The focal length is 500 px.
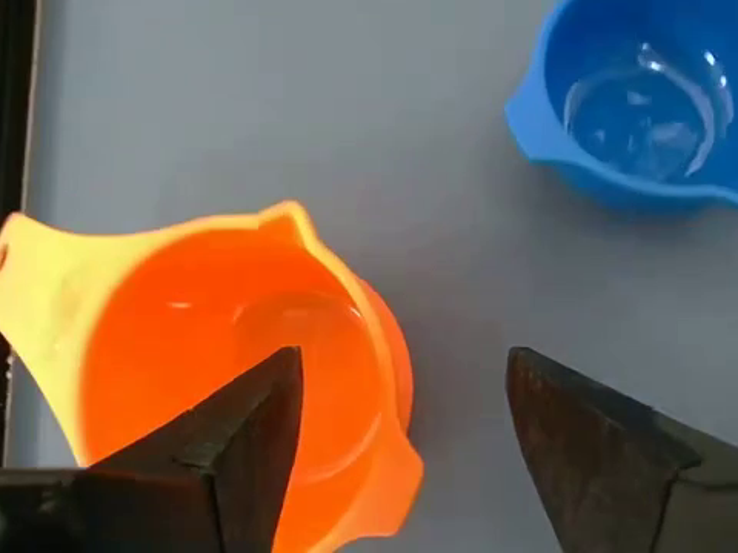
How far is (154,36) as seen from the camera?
0.187 metres

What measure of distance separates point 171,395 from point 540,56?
0.416 feet

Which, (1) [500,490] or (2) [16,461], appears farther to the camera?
(2) [16,461]

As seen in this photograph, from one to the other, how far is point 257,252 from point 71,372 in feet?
0.187

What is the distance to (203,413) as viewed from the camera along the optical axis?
0.237 feet

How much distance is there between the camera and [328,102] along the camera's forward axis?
0.533ft

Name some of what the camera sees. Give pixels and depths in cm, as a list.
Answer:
- blue cup (657, 108): 12.8 cm
- orange cup (220, 369): 14.6 cm

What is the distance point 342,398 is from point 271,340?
0.091 feet

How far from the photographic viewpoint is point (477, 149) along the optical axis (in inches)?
5.76

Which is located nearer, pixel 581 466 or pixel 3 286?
pixel 581 466

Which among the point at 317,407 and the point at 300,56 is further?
the point at 300,56

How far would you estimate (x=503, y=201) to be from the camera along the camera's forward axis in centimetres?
14.2

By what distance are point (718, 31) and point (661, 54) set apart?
0.012 m

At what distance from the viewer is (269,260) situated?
0.131m

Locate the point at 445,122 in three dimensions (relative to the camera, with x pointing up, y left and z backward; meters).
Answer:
(0.046, -0.023, -0.150)

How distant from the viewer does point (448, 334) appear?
142 millimetres

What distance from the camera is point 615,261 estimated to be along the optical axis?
0.132 m

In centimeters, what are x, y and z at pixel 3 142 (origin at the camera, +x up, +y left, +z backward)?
(5.3, 14.5, -19.4)
